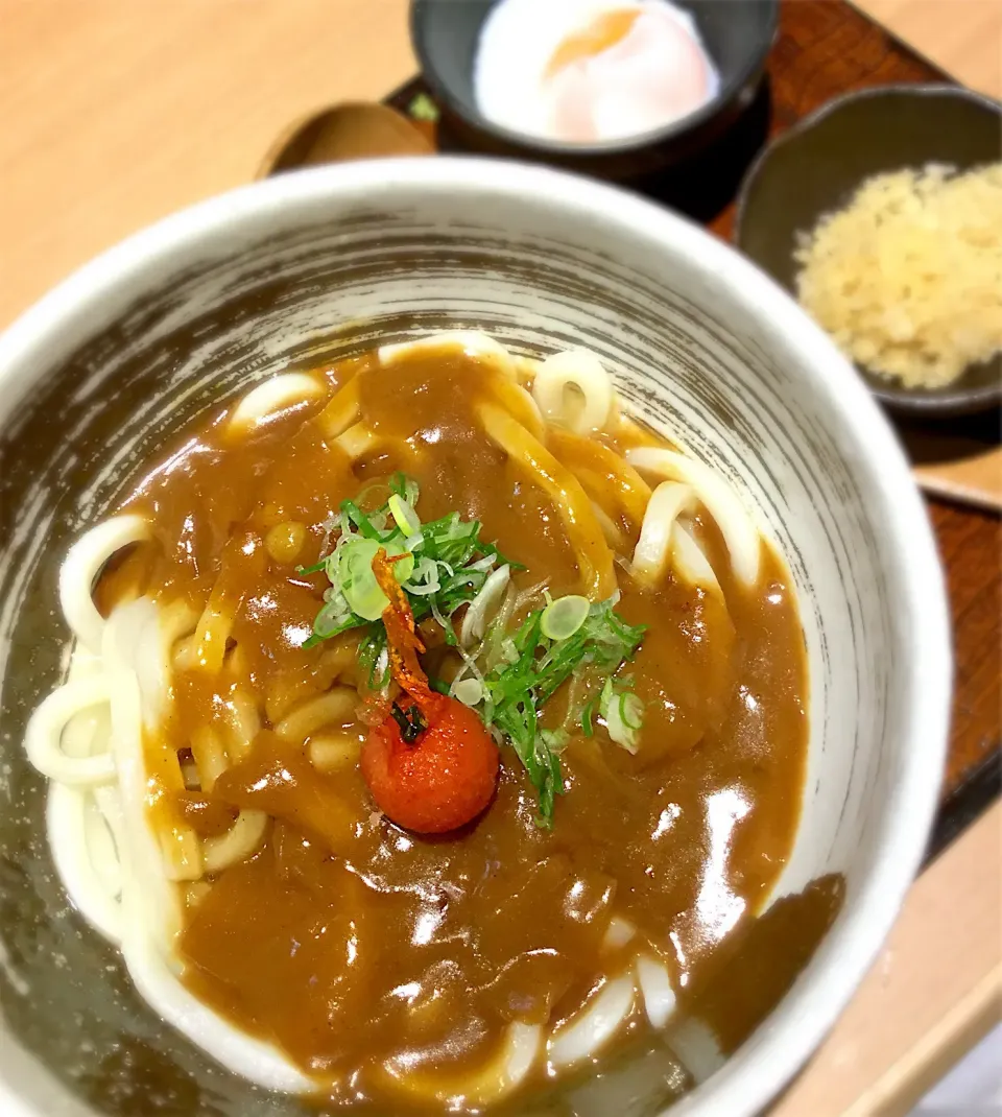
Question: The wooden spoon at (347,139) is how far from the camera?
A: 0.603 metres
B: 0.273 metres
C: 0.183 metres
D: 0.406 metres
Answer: D

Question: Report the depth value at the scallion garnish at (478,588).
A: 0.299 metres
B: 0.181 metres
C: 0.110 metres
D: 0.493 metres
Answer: A

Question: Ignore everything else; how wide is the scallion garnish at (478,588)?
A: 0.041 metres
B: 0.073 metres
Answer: A

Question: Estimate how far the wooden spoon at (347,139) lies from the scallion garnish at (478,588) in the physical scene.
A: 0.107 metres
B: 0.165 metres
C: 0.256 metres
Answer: B

